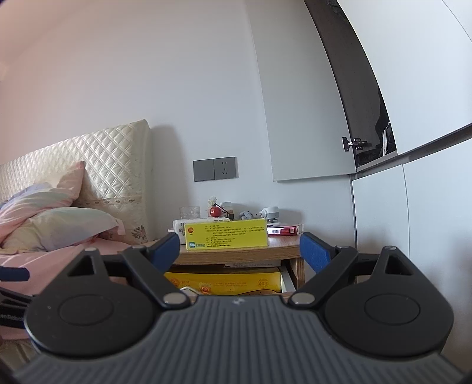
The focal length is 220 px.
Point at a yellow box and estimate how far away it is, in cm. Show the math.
Position in the image: (239, 234)
Edge pixels: (185, 237), (266, 232)
Apparent span = sqrt((266 - 185)**2 + (237 - 232)**2) = 81 px
Real span ~ 16.3 cm
Distance = focal length * real span / apparent span = 220 * 16.3 / 81 = 44.3 cm
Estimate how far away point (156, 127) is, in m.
0.932
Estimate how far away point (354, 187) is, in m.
0.808
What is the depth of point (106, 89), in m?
0.983
